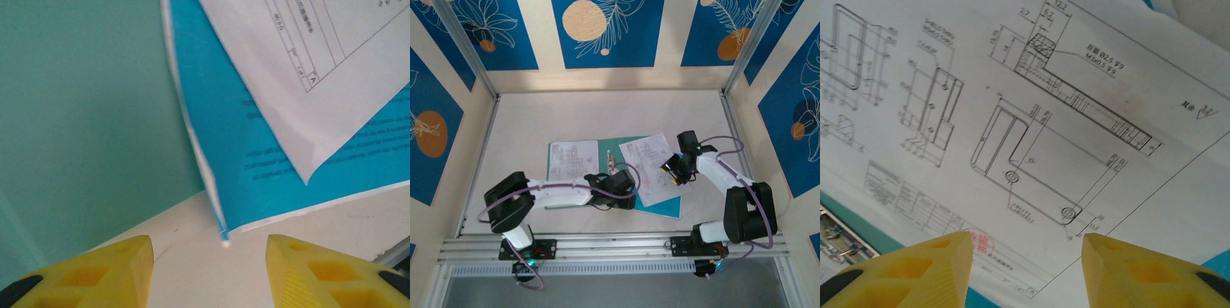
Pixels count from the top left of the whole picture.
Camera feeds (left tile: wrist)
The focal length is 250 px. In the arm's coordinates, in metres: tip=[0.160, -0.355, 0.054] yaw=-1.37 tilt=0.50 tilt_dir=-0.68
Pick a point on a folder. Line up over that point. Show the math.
Folder: at (77, 128)
Where the gripper would land: (180, 214)
Offset right in the picture ≈ -0.044 m
Offset up in the picture ≈ 0.046 m
Picture right, in the arm's axes = (cos(yaw), sin(yaw)) = (cos(-1.37), sin(-1.37)) = (0.199, -0.980)
Picture up, in the arm's axes = (-sin(yaw), cos(yaw)) = (0.980, 0.199)
Move = offset right × picture right + offset up × picture up = -0.044 × (0.199, -0.980) + 0.046 × (0.980, 0.199) = (0.036, 0.052) m
New position = tip + move = (0.160, -0.355) + (0.036, 0.052) = (0.196, -0.303) m
Distance to move = √(0.036² + 0.052²) = 0.063 m
Already lined up (within 0.02 m)? 0.063 ≥ 0.02, so no
